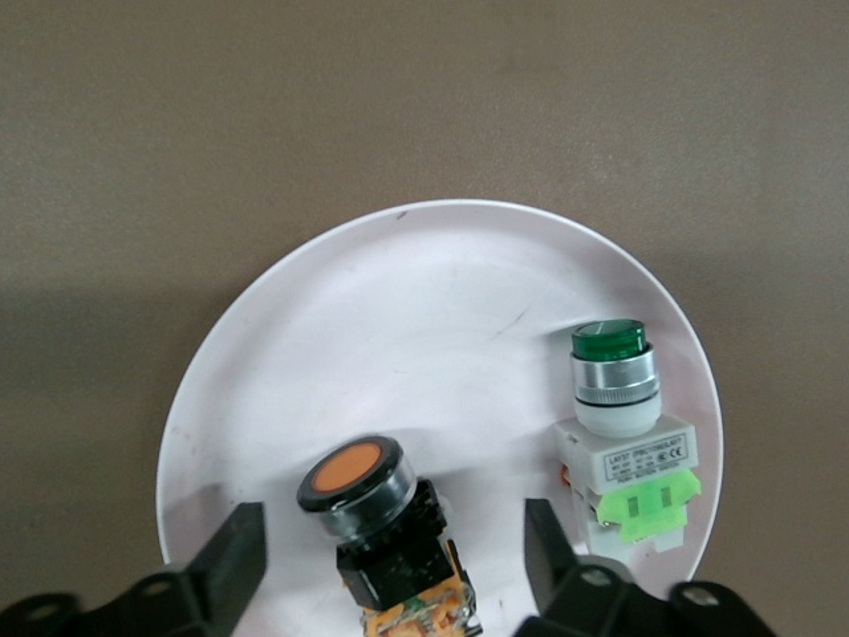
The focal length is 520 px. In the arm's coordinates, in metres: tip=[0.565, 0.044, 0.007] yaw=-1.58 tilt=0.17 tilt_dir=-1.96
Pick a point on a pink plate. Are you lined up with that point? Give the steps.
Pink plate: pixel (399, 305)
Going straight down, the gripper lands at: (396, 518)
Error right in the image ≈ 0.003 m
Error up in the image ≈ 0.067 m
Image right, in the arm's axes = (cos(yaw), sin(yaw)) = (cos(-1.58), sin(-1.58)) = (-0.009, -1.000)
Image up, in the arm's axes = (-sin(yaw), cos(yaw)) = (1.000, -0.009)
Move = error right × image right + error up × image up = 0.003 × (-0.009, -1.000) + 0.067 × (1.000, -0.009) = (0.067, -0.004) m
Goal = tip + move = (0.565, 0.044) + (0.067, -0.004) = (0.632, 0.040) m
Length of the move = √(0.067² + (-0.004)²) = 0.067 m
Lined up (within 0.02 m)? 0.067 ≥ 0.02, so no
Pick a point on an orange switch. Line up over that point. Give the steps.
Orange switch: pixel (378, 515)
Going straight down, the gripper lands at: (396, 518)
Error right in the image ≈ -0.007 m
Error up in the image ≈ 0.010 m
Image right, in the arm's axes = (cos(yaw), sin(yaw)) = (cos(-1.58), sin(-1.58)) = (-0.009, -1.000)
Image up, in the arm's axes = (-sin(yaw), cos(yaw)) = (1.000, -0.009)
Move = error right × image right + error up × image up = -0.007 × (-0.009, -1.000) + 0.010 × (1.000, -0.009) = (0.010, 0.007) m
Goal = tip + move = (0.565, 0.044) + (0.010, 0.007) = (0.575, 0.051) m
Length of the move = √(0.010² + 0.007²) = 0.012 m
Lined up already (within 0.02 m)? 0.012 < 0.02, so yes
